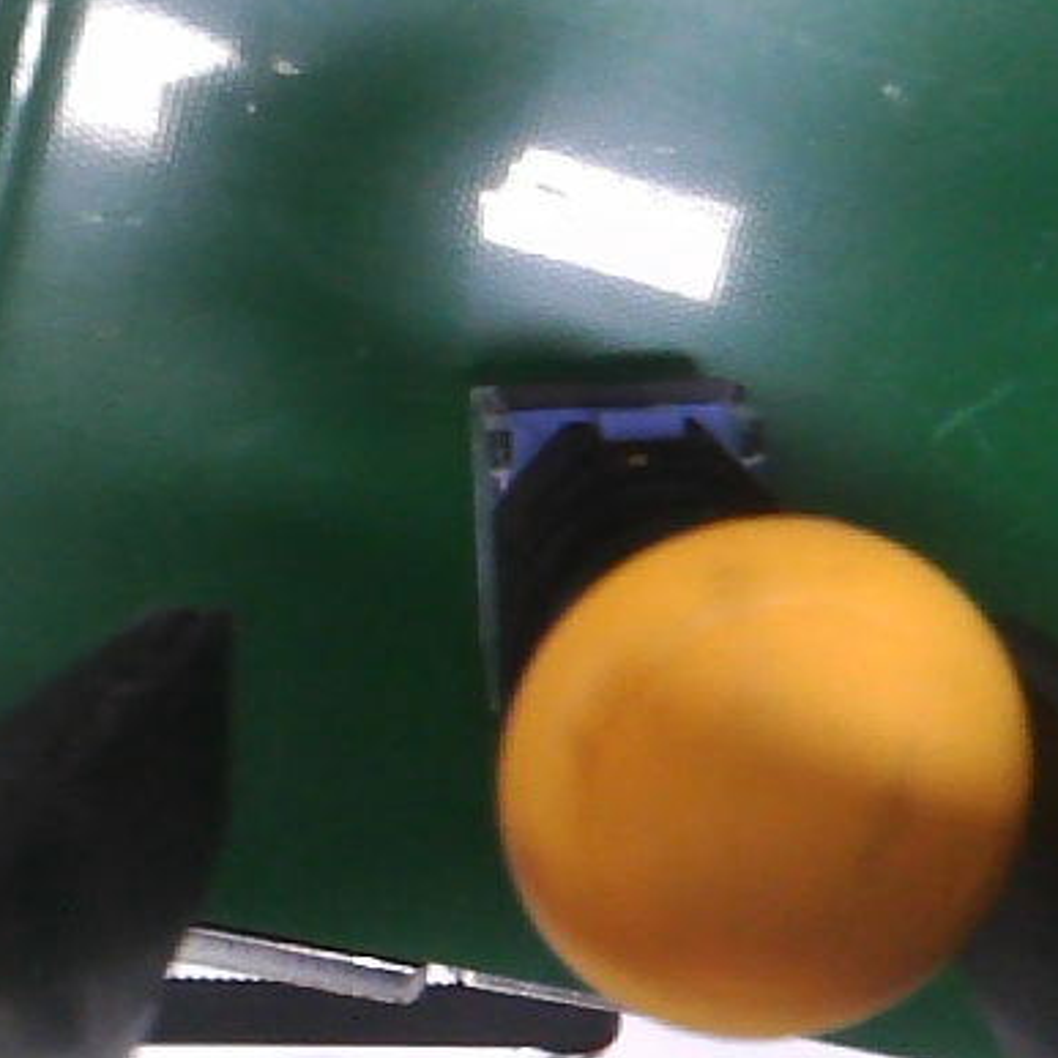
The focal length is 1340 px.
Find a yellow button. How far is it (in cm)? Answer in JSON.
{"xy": [766, 758], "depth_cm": 9.0}
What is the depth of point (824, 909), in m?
0.093
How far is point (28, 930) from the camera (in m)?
0.080
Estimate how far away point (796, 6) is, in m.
0.159
